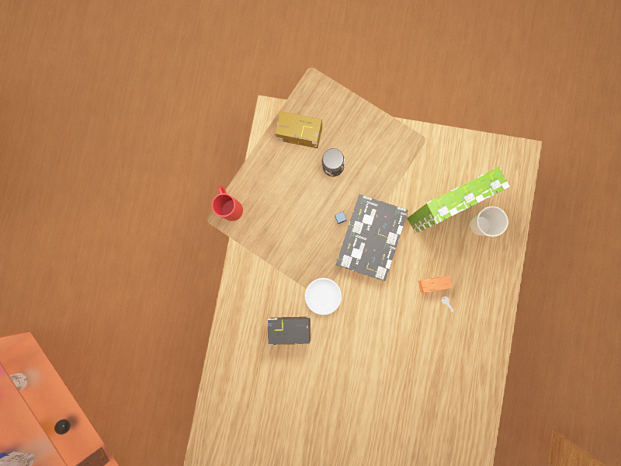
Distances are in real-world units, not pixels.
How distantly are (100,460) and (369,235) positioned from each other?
1.623 metres

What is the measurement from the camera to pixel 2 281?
2170 mm

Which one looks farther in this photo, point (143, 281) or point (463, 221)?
point (143, 281)

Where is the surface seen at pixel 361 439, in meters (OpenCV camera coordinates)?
(0.148, 0.601, 1.332)

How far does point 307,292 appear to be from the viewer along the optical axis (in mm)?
1354

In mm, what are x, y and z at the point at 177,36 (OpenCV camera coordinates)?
(-647, -952, 2228)

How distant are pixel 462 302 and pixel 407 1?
154.7 cm

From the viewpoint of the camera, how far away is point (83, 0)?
2.271 meters

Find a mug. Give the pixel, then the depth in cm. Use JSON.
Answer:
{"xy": [227, 206], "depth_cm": 140.8}

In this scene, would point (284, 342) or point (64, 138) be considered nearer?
point (284, 342)

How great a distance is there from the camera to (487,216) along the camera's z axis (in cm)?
134.1

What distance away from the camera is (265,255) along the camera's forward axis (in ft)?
4.568

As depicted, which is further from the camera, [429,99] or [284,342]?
[429,99]

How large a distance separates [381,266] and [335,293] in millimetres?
161

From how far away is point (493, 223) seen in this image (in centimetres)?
133.5

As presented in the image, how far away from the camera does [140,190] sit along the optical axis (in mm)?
2171

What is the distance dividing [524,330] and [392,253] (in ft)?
3.499

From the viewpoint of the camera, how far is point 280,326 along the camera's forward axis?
51.09 inches

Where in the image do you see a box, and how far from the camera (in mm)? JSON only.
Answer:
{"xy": [372, 238], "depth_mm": 1321}
